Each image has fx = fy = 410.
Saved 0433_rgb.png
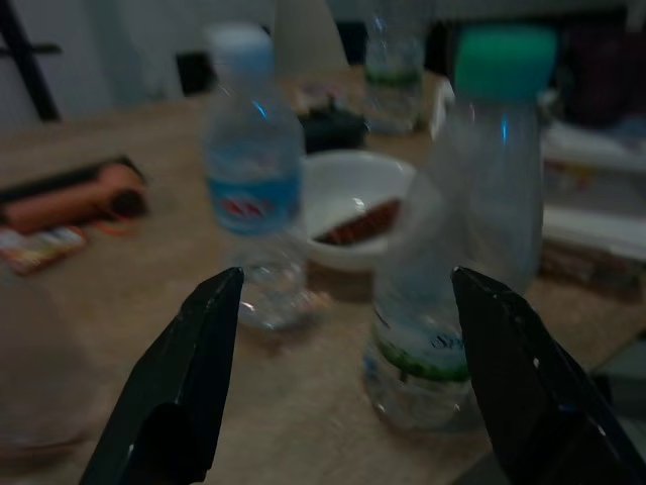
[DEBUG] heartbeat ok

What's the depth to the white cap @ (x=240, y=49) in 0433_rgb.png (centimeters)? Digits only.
19.2
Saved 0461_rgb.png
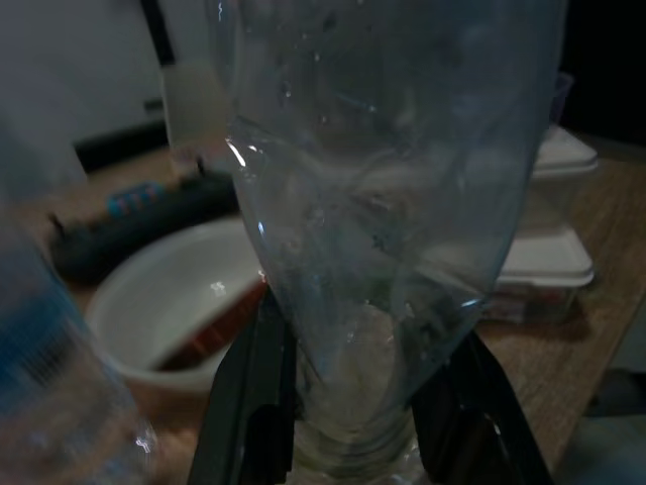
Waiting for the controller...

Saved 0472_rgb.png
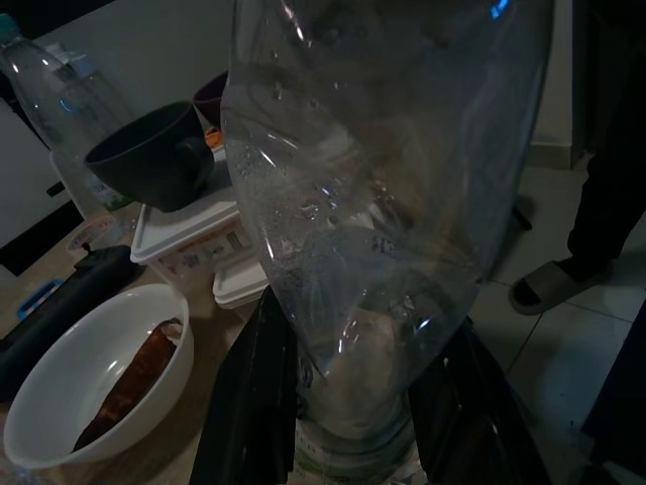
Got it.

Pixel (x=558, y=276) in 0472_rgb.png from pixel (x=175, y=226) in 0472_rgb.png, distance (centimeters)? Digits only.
99.0
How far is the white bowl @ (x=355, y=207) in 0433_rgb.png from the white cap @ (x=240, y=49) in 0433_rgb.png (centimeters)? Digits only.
24.3
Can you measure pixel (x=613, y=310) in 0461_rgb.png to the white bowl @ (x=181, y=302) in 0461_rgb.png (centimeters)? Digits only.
31.6
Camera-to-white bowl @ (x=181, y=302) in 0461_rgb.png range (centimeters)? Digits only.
32.4
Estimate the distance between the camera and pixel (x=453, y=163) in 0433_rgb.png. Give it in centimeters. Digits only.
15.5
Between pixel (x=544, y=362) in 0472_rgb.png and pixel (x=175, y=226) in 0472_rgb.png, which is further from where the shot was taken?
pixel (x=544, y=362) in 0472_rgb.png
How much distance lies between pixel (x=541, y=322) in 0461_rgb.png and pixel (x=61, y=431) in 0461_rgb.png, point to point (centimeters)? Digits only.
28.0
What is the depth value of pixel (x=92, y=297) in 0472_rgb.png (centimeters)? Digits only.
46.2
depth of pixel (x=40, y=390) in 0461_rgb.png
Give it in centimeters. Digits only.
15.9
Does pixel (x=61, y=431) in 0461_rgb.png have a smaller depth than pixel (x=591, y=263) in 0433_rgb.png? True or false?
true
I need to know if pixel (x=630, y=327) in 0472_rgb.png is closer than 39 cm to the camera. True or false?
false
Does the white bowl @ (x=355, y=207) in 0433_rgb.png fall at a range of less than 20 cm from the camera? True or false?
false
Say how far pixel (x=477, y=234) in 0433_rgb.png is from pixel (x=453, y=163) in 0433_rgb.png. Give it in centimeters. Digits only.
3.0
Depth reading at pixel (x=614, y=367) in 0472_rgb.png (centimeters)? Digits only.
87.5
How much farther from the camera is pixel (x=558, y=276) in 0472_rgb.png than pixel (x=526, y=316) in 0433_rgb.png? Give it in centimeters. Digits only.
93.7
